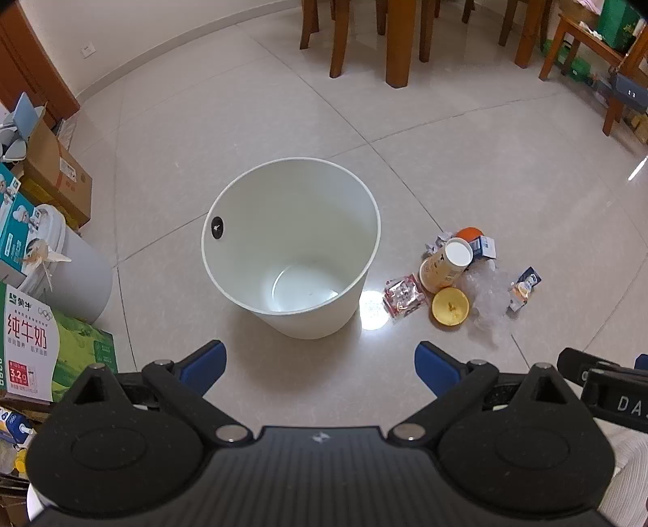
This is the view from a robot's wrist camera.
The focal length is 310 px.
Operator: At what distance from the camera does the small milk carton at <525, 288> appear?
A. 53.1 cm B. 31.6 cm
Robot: A
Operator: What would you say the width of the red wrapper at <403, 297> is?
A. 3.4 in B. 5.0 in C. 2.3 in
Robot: A
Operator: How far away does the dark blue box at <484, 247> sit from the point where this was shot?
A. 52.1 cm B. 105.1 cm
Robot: A
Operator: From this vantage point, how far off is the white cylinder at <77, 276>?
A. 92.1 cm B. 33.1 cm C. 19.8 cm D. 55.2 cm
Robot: D
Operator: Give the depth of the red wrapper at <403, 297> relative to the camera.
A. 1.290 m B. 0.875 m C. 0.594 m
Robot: C
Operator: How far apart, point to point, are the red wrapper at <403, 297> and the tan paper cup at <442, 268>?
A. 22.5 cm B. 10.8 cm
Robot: B
